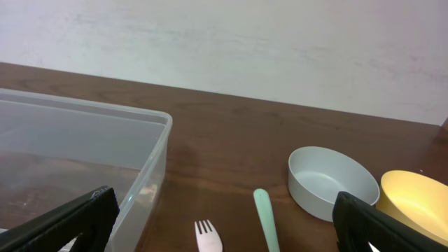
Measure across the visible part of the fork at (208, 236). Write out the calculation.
Actual size: about 2.3 cm
Opposite edges: (197, 238), (217, 235)
Apparent size = sqrt((217 - 197)^2 + (238 - 235)^2) = 20 px
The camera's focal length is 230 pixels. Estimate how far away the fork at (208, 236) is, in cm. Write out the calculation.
Distance from the camera = focal length * actual size / apparent size = 230 * 2.3 / 20 = 26.4 cm
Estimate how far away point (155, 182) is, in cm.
27.2
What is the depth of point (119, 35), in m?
0.557
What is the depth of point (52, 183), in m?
0.298
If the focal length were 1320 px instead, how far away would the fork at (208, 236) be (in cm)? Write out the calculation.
Distance from the camera = focal length * actual size / apparent size = 1320 * 2.3 / 20 = 151.8 cm
